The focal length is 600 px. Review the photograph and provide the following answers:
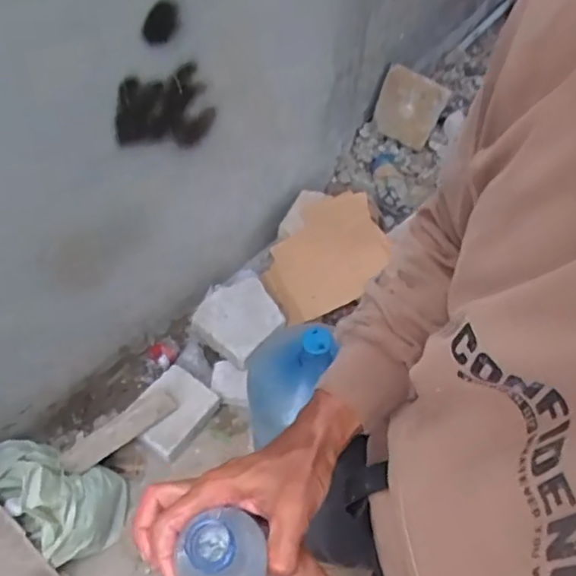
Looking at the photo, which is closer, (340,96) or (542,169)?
(542,169)

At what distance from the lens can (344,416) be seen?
47.3cm

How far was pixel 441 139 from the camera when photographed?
6.008 ft

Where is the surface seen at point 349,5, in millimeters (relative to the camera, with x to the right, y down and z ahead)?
(154, -713, 1508)

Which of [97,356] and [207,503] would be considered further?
[97,356]

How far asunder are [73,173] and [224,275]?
24.91 inches

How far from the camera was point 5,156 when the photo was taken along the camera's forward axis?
97.4cm

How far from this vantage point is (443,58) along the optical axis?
213.4 cm

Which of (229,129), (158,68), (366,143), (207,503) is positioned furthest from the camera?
(366,143)

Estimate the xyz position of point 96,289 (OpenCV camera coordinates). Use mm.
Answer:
(-430, 3, 1339)

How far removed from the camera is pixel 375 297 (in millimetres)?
511

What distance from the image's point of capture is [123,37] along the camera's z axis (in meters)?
0.99

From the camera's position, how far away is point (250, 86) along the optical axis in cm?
138.1

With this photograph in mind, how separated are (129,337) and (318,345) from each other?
0.66 metres

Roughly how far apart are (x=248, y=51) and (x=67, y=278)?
0.64 meters

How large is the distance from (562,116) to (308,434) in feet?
0.94

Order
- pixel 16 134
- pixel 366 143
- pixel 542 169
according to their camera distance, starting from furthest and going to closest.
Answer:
pixel 366 143 → pixel 16 134 → pixel 542 169

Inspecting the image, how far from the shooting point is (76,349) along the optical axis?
1391 millimetres

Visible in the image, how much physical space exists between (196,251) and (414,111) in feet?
2.58

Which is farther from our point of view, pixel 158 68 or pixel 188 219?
pixel 188 219

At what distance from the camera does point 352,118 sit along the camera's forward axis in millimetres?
1824

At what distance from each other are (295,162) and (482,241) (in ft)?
4.62

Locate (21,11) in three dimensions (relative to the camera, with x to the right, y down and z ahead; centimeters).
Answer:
(-34.8, -36.1, 77.9)
